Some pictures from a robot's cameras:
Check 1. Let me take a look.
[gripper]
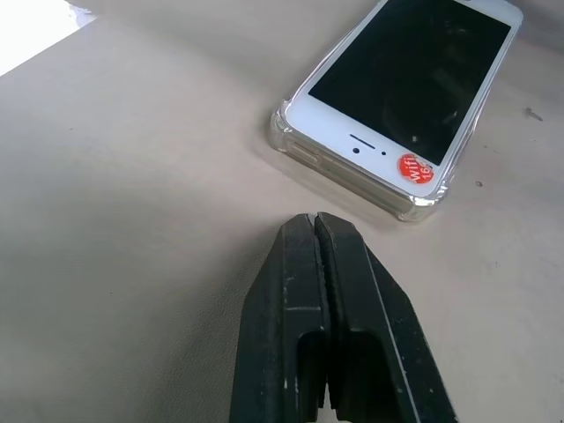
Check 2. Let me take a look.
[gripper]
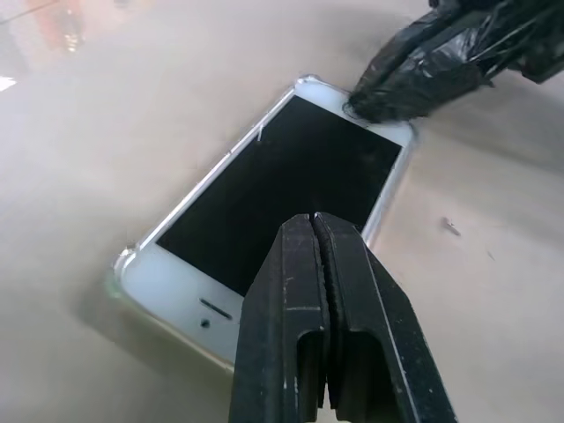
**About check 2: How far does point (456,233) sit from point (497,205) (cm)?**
2.4 cm

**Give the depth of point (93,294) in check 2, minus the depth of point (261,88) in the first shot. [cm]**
-4.1 cm

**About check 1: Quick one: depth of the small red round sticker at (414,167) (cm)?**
11.0 cm

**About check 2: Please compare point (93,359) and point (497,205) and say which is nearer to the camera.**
point (93,359)

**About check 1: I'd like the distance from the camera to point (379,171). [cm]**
10.8 cm

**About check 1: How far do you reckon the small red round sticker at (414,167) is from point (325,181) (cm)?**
2.9 cm

